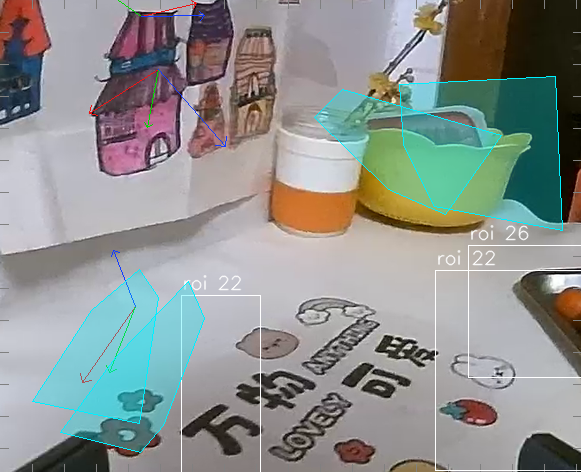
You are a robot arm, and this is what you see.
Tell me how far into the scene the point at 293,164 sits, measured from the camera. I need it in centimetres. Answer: 56.0 cm
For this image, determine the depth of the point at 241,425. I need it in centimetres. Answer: 29.3 cm
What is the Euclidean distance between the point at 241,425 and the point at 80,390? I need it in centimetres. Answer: 8.4 cm
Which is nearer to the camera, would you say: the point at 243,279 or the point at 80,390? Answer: The point at 80,390
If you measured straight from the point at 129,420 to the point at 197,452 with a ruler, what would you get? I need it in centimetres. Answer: 4.0 cm
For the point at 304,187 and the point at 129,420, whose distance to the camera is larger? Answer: The point at 304,187
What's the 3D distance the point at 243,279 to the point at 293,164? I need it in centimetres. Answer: 14.0 cm
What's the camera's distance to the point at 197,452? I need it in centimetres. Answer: 26.9 cm
